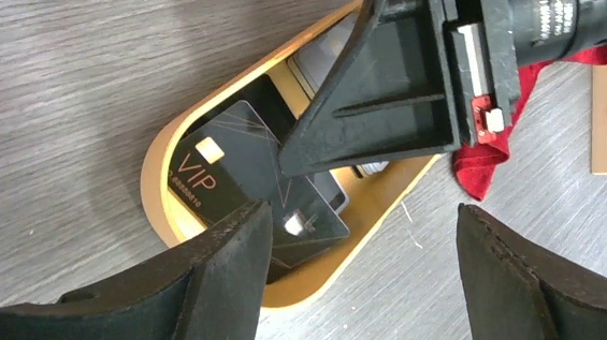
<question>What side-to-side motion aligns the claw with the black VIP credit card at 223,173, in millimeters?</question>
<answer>Just about 64 mm left.</answer>
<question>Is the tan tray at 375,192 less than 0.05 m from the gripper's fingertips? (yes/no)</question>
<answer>No.</answer>
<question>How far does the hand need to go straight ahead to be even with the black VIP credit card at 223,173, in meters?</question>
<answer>0.047 m along the approach axis.</answer>
